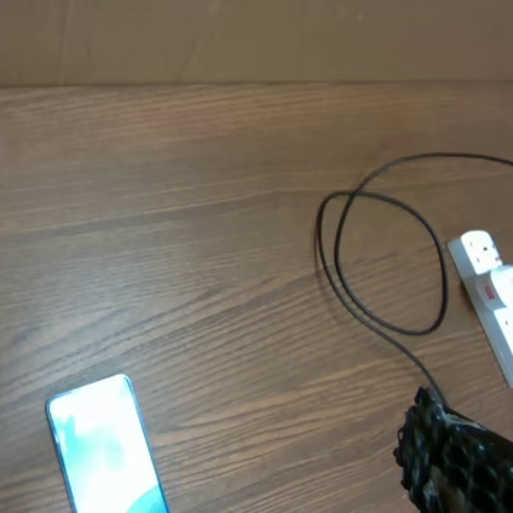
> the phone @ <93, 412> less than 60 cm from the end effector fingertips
yes
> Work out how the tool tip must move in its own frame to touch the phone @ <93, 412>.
8.6 cm to the left, 23.2 cm down and 23.7 cm forward
